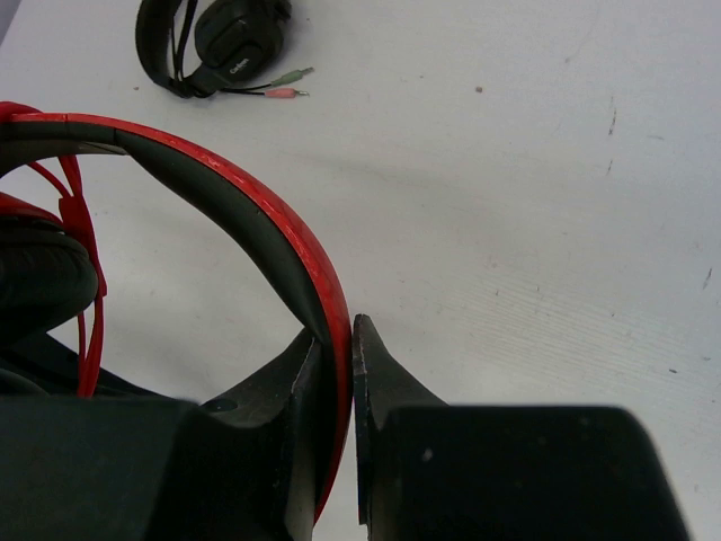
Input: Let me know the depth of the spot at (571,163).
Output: About 34.7 centimeters
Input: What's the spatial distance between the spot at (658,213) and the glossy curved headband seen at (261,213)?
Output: About 32.2 centimeters
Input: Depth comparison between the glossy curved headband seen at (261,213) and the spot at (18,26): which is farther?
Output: The spot at (18,26)
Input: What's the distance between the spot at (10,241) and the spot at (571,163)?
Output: About 35.7 centimeters
